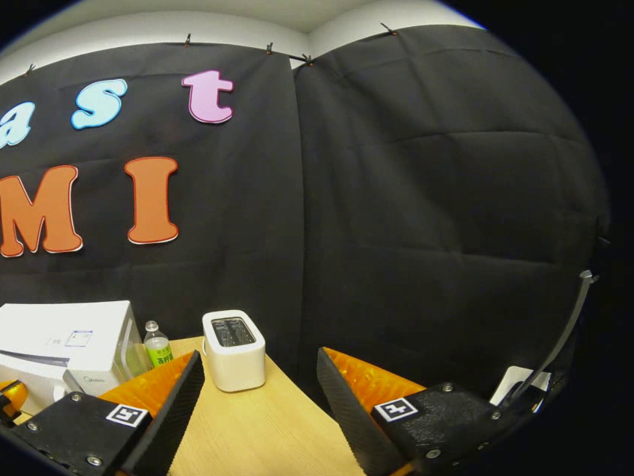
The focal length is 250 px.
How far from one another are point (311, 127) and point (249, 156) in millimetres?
332

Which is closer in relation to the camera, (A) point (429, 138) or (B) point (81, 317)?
(B) point (81, 317)

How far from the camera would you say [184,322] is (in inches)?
28.17

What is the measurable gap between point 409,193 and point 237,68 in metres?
0.891

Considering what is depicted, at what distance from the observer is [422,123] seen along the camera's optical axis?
62.2 centimetres

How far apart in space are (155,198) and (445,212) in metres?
0.887

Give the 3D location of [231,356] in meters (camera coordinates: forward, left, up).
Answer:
(0.413, 0.163, -0.278)

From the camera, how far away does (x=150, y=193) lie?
0.611m

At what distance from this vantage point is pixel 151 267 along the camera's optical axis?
0.635 metres

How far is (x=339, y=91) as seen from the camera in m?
0.818

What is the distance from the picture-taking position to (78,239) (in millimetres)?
456

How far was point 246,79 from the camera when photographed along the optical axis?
78.0 cm

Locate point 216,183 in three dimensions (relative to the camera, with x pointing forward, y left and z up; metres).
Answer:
(0.762, 0.341, 0.223)

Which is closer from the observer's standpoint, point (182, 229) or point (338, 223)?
point (182, 229)

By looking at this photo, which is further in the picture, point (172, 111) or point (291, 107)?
point (291, 107)

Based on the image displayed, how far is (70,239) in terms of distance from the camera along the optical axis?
437 mm

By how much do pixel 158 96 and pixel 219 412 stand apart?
43.43 inches
